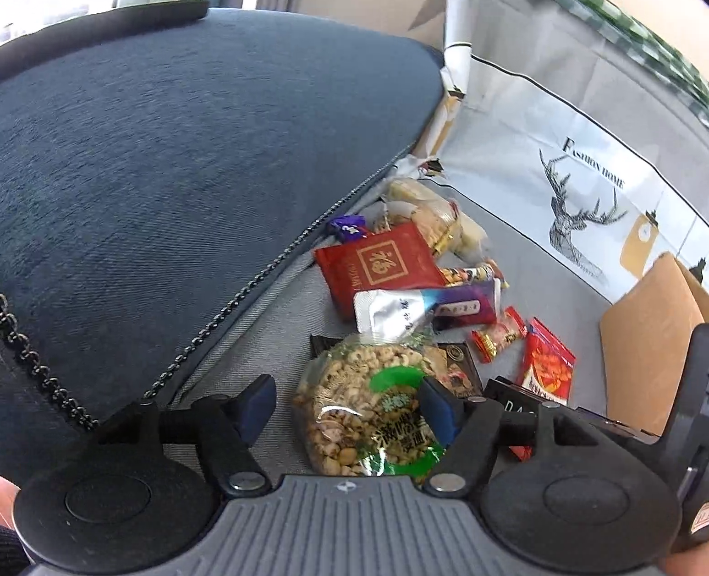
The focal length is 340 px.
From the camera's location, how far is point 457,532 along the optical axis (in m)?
0.046

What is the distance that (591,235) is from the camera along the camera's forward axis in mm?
477

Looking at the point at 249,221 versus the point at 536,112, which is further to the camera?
the point at 536,112

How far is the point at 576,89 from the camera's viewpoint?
1.359 ft

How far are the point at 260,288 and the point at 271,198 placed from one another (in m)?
0.067

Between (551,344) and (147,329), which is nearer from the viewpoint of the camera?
(147,329)

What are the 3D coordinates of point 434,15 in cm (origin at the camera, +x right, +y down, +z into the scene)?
(15.7, -53.1, 49.1)

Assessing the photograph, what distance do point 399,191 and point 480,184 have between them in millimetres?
213

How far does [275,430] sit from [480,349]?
168 mm

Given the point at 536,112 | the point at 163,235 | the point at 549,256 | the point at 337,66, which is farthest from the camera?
the point at 536,112

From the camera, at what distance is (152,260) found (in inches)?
4.21

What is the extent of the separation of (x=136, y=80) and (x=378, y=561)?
0.143 meters

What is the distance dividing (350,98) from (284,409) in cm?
20.8

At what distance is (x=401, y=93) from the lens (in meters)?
0.306

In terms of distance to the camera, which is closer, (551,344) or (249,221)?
(249,221)

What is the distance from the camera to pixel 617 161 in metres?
0.432

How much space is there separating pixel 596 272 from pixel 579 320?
16.3 cm

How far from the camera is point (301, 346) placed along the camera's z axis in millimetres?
217

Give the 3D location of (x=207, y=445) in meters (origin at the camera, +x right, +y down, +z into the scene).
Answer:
(-0.035, 0.037, 0.069)

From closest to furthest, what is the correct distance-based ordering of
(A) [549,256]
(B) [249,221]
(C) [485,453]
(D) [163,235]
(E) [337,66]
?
(C) [485,453]
(D) [163,235]
(B) [249,221]
(E) [337,66]
(A) [549,256]

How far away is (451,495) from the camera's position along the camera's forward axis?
0.056 metres

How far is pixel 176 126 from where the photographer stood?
10.0 cm

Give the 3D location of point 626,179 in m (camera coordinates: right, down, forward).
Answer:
(0.475, -0.194, 0.431)
